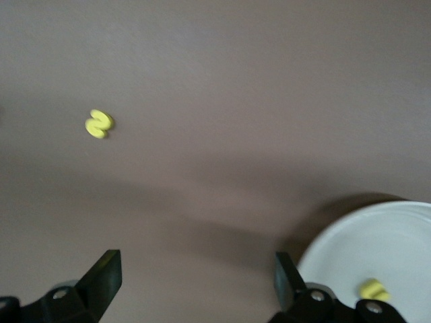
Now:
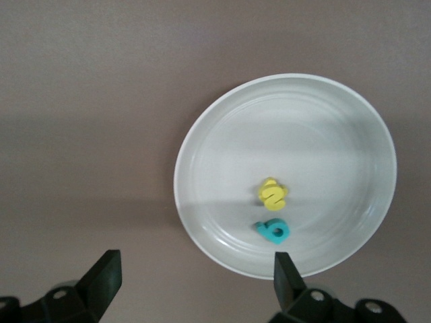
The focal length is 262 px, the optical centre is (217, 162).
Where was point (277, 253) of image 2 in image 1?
on the gripper
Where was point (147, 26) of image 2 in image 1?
[305, 128]
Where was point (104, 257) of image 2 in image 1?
on the gripper
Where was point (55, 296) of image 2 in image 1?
on the gripper
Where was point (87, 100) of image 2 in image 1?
[229, 174]
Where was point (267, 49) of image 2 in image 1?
[401, 170]
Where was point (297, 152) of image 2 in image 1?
[405, 262]
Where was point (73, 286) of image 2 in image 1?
on the gripper
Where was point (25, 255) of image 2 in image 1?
hidden
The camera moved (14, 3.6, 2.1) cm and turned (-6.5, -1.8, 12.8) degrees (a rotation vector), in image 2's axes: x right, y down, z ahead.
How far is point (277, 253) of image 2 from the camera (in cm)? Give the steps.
Same point in image 1: it moves with the camera, so can't triangulate
Depth ≈ 14.2 cm
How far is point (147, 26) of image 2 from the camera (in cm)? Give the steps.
Same point in image 1: (305, 128)
Lens distortion: small
With the camera's turn undone = (305, 128) rotated by (6.5, 1.8, -12.8) degrees = (303, 76)
Parallax in x = 303 - 147 = 156 px
Pixels from centre = 303 - 217 = 86 px
Depth = (focal length × move right - pixels from centre × move ahead) / parallax = (262 × 14 - 86 × 2.1) / 156 = (3668 - 180.6) / 156 = 3487.4 / 156 = 22.4 cm
